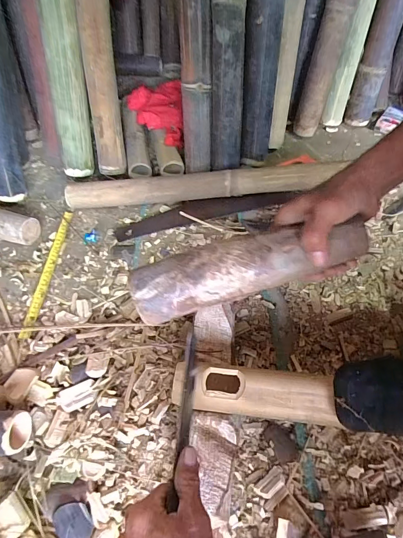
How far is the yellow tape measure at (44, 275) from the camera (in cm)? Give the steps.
Endpoints: (70, 211), (22, 340)
True span ≈ 27.8 cm
Span in pixels = √((70 − 22)² + (340 − 211)²) = 138 px
Focal length ≈ 330 px
Depth = focal length × true span ÷ span in pixels = 330 × 27.8 ÷ 138 = 66.5 cm
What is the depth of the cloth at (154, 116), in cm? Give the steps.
Endpoints: (177, 79), (177, 148)
True span ≈ 17.2 cm
Span in pixels = 148 − 79 = 69 px
Depth = focal length × true span ÷ span in pixels = 330 × 17.2 ÷ 69 = 82.3 cm
